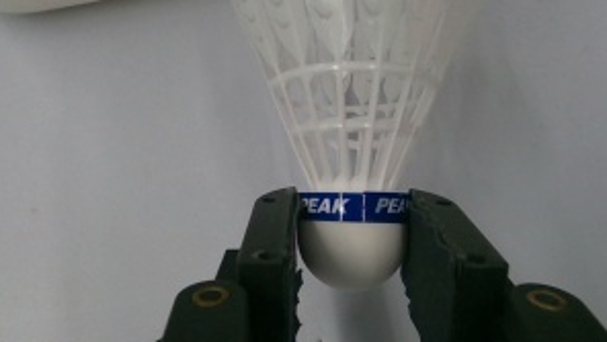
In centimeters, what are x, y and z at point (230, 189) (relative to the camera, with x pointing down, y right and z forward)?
(0.6, -2.4, 14.5)

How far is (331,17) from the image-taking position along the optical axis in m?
0.079

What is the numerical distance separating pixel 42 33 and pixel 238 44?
76mm

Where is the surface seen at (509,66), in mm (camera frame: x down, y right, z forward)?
(-36, 71, 155)

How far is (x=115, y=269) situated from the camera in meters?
0.138

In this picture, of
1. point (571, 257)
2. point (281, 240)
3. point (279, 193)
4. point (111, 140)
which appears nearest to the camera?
point (281, 240)

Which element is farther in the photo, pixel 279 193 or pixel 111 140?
pixel 111 140

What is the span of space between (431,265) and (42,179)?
0.436 ft

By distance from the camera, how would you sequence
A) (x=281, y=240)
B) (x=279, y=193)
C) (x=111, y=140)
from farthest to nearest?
(x=111, y=140) → (x=279, y=193) → (x=281, y=240)

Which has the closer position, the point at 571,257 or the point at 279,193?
the point at 279,193

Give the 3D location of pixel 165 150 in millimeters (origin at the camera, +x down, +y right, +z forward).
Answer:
(-7, -47, 152)

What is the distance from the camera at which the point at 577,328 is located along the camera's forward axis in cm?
6.1

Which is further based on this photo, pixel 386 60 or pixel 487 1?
pixel 487 1

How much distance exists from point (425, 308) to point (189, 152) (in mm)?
97

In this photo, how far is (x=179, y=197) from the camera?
146 millimetres

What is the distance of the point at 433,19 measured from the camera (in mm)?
81

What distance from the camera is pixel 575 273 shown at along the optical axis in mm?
130

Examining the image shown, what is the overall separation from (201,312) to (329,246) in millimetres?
33

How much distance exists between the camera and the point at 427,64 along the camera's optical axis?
8.4cm

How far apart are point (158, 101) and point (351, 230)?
3.89 inches

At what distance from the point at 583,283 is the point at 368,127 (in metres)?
0.094

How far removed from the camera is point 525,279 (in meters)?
0.131

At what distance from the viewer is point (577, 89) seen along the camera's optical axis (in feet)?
0.494
